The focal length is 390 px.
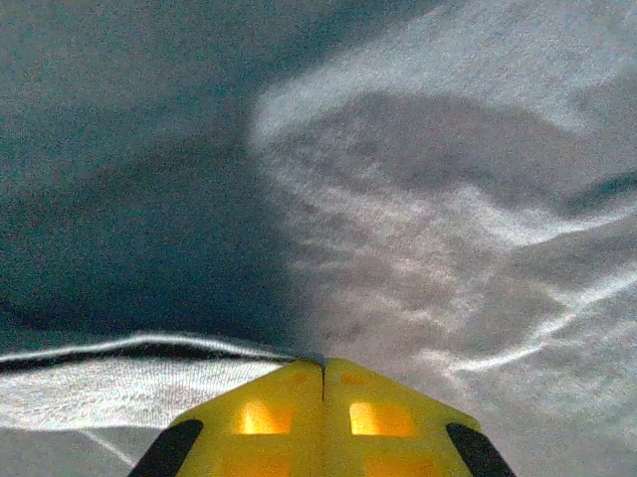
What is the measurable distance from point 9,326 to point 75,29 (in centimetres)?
10.5

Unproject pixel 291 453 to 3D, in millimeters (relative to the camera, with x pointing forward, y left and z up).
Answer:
(57, 4, -32)

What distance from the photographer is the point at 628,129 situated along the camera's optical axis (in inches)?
5.74

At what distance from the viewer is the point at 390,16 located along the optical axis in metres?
0.126

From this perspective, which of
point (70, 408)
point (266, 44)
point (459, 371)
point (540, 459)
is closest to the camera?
point (266, 44)

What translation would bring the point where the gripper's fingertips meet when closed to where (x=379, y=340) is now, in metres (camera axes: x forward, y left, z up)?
(0.065, -0.024, -0.008)

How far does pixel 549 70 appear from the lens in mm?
136

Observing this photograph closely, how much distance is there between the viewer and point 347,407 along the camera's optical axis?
0.225ft

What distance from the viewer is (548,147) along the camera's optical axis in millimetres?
144

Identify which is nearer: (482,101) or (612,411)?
(482,101)

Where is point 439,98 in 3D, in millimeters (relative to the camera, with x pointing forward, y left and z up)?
(135, -42, 49)

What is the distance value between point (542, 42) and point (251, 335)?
0.150 metres

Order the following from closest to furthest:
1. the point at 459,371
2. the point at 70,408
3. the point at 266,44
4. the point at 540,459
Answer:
the point at 266,44 → the point at 70,408 → the point at 459,371 → the point at 540,459

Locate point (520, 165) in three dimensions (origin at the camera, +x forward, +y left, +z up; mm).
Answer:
(144, -75, 27)

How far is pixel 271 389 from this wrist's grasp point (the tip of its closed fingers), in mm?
22

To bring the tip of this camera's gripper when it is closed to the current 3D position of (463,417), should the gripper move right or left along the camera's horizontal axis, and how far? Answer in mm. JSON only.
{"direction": "right", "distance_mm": 23}

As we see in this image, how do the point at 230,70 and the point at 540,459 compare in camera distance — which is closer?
the point at 230,70

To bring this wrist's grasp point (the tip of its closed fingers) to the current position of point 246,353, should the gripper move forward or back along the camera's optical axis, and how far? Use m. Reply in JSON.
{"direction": "forward", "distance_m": 0.039}

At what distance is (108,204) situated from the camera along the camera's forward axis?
0.433 ft

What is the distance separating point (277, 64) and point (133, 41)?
0.147ft

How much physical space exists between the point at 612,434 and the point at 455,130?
17.4 centimetres

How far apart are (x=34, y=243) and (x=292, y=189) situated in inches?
3.59

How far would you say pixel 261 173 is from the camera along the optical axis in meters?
0.135

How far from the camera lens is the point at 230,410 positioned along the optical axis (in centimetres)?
6.7

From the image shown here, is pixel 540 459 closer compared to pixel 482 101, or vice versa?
pixel 482 101

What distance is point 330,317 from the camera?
153mm

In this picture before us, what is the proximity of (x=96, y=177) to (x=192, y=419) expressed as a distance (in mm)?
98
